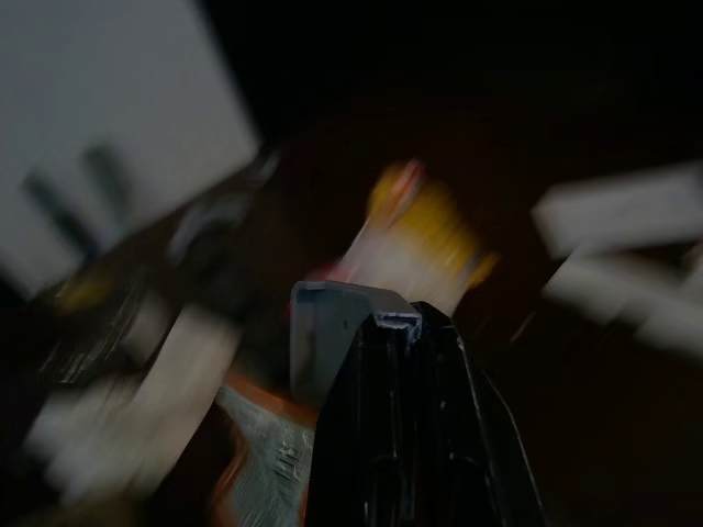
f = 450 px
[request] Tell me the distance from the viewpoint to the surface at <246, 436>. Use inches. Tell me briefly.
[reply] Seen from the camera, the surface at <246, 436> lies at a depth of 7.9 in.
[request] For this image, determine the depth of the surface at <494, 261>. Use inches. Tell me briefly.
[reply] The camera sees the surface at <494, 261> at a depth of 9.1 in.
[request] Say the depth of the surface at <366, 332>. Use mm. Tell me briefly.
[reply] Along the camera's viewing axis, the surface at <366, 332> is 91 mm out.
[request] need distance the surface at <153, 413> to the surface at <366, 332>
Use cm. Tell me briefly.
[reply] The distance from the surface at <153, 413> to the surface at <366, 332> is 16.1 cm.
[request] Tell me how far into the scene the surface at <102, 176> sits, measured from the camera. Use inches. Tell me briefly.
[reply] The estimated depth of the surface at <102, 176> from the camera is 19.8 in.
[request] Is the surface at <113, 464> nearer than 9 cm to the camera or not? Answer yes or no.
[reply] No
